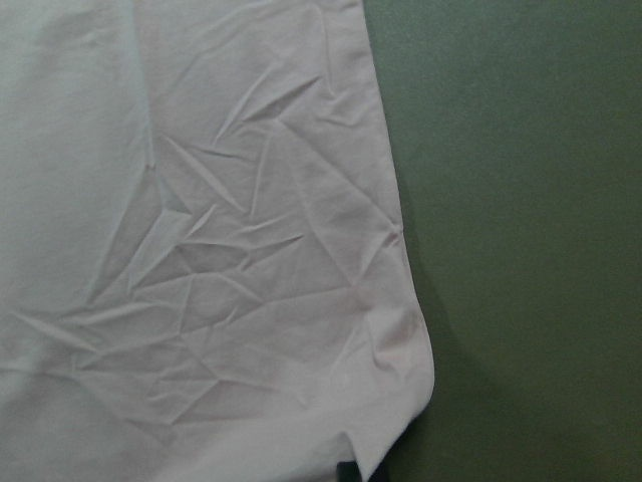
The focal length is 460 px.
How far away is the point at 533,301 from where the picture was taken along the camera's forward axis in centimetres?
19.9

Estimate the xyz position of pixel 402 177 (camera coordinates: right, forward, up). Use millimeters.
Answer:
(36, 208, 28)

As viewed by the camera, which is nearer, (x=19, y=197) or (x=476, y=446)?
(x=476, y=446)

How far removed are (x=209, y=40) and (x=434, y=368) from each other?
0.605ft

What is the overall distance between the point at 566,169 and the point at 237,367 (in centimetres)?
17.0

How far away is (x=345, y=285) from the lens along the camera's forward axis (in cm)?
20.7

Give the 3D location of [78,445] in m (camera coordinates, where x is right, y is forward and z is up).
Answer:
(-0.116, 0.220, -0.098)

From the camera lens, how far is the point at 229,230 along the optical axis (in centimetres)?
21.6

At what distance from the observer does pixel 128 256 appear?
222mm

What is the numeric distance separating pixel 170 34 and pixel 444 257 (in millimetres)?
169

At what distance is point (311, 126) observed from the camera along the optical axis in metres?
0.21

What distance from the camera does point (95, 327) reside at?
22.2 cm

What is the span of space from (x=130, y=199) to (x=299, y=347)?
0.353 ft

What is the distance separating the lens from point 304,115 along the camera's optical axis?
213 mm

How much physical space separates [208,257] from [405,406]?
11.0cm

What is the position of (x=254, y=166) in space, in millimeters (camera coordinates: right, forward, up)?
(-32, 216, 34)

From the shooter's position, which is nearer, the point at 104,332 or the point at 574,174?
the point at 574,174

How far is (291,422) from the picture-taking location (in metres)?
0.21

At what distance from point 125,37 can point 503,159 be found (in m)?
0.19

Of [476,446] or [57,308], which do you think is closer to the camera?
[476,446]

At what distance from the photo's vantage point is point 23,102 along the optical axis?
23.4cm
